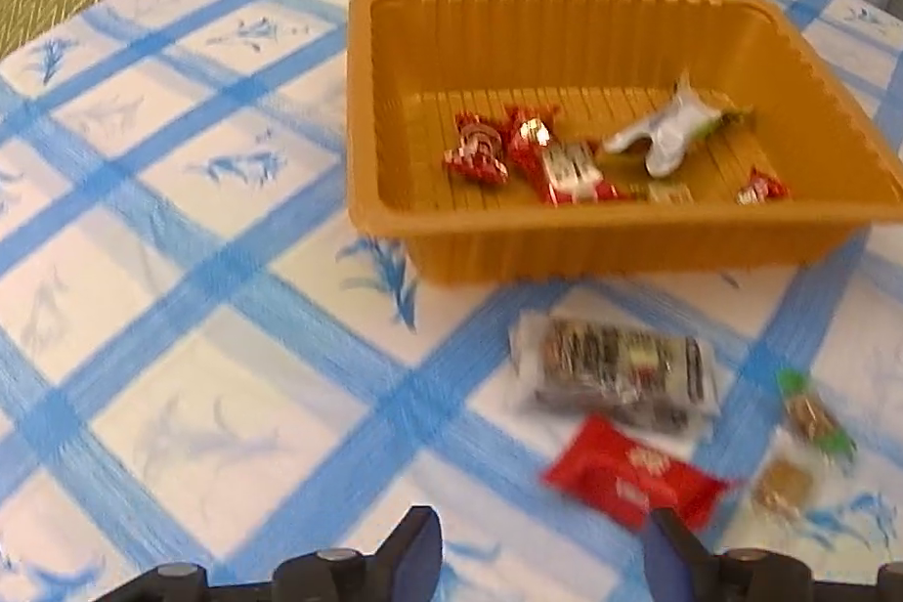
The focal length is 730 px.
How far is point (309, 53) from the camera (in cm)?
45.1
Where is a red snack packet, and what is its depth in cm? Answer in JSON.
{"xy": [605, 469], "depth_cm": 25.9}
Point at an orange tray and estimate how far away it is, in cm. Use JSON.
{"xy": [605, 55], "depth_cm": 43.6}
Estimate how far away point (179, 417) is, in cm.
27.5
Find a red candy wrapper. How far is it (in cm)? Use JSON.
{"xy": [480, 143], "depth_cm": 37.8}
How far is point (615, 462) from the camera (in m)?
0.257
